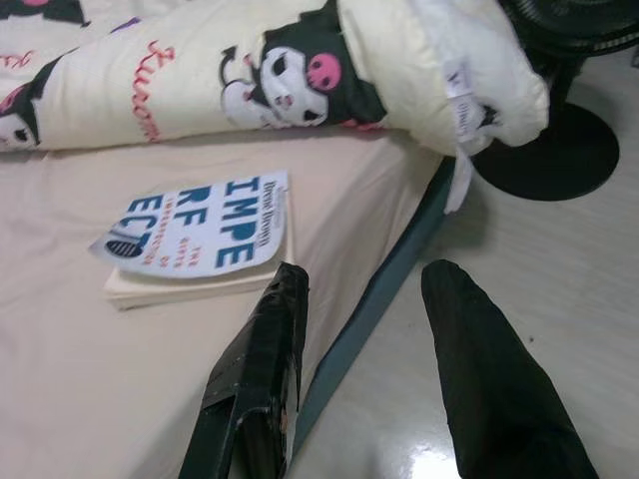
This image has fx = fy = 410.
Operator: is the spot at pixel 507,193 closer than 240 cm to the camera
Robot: Yes
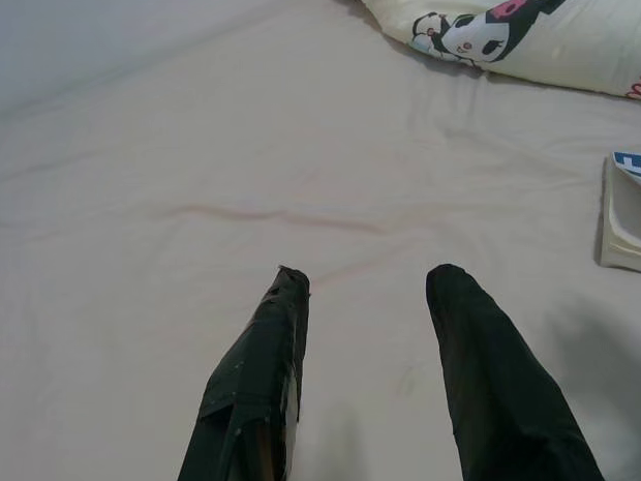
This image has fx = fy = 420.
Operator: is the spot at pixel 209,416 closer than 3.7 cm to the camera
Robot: No
